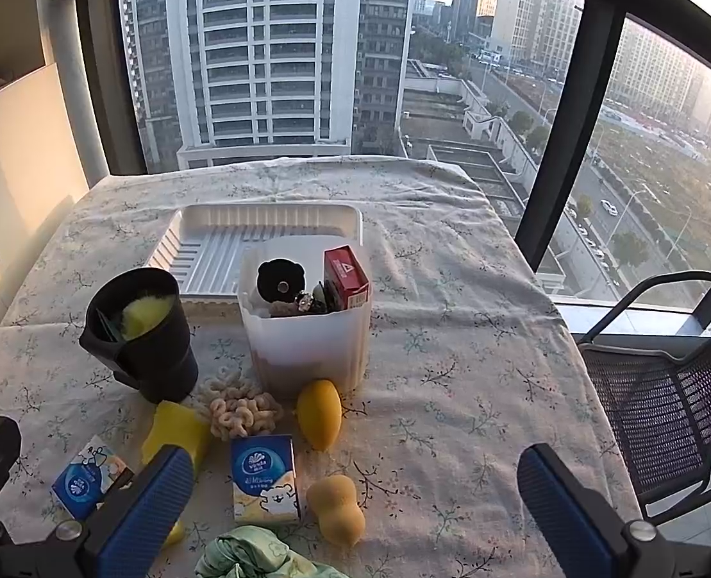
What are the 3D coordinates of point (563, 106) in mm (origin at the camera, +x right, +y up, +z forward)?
(509, 467, 805)

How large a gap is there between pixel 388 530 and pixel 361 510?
35mm

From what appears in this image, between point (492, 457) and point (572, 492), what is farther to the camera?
point (492, 457)

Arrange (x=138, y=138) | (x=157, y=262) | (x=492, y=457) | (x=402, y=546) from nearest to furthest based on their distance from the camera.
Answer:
(x=402, y=546)
(x=492, y=457)
(x=157, y=262)
(x=138, y=138)

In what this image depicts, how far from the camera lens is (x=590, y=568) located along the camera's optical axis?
0.06m

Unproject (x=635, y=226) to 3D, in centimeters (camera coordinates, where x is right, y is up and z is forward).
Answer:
(97.3, 24.8, 111.3)

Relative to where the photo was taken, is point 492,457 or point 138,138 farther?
point 138,138

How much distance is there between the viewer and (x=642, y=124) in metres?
0.85

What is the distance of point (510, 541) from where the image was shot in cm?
26.9

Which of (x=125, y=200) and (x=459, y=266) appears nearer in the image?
(x=459, y=266)

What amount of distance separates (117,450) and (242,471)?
14.1 centimetres

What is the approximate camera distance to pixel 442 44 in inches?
31.63

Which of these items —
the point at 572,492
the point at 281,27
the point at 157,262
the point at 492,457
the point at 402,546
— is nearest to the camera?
the point at 572,492

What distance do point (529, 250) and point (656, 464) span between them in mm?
678

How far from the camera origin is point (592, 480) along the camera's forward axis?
30.7 cm

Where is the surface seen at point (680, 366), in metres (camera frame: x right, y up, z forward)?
(0.906, -0.182, 0.802)

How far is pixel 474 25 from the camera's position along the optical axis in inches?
29.79

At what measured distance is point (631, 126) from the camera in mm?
861

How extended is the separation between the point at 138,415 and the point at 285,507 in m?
0.18

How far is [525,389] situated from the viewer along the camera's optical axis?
387mm

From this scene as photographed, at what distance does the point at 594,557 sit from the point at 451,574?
25.6cm

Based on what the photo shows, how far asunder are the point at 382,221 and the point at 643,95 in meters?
0.90

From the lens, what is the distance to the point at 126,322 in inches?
12.04
